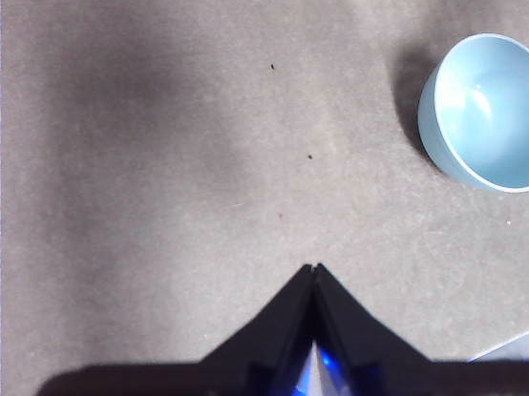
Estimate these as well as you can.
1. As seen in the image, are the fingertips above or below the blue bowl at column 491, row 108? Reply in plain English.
The fingertips appear below the blue bowl at column 491, row 108 in the image.
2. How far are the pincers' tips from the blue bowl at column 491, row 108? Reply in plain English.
Straight-line range from the fingertips to the blue bowl: 30.7 cm.
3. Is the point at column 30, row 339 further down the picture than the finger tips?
Yes.
